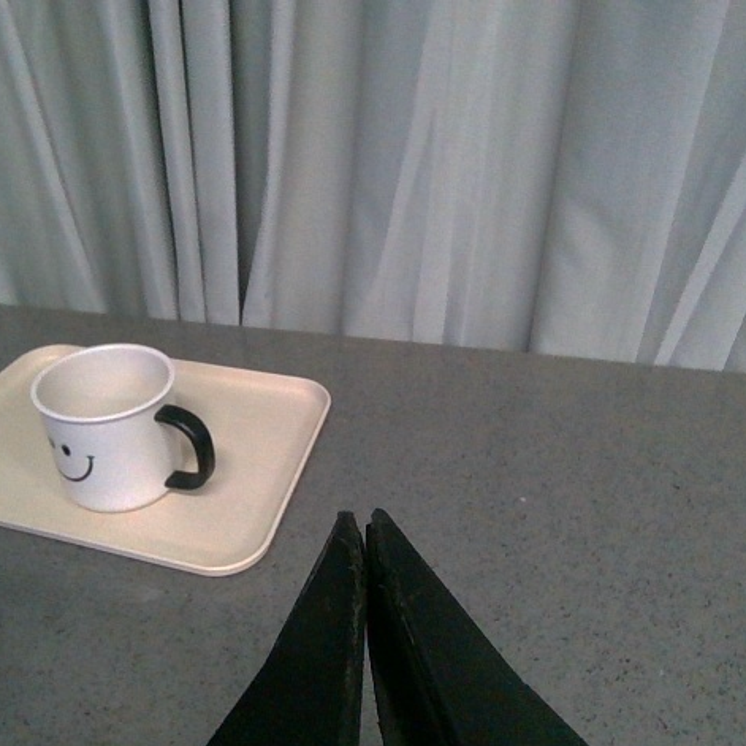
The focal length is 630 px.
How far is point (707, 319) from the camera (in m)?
0.557
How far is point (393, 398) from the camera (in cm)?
56.9
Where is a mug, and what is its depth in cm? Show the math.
Position in the image: (102, 399)
Edges: (96, 347), (151, 501)
Size in pixels = √((151 − 96)² + (501 − 347)²) = 164 px
True size ≈ 11.8 cm
Distance = focal length × true size ÷ size in pixels = 630 × 11.8 ÷ 164 = 45.3 cm
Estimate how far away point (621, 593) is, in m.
0.379
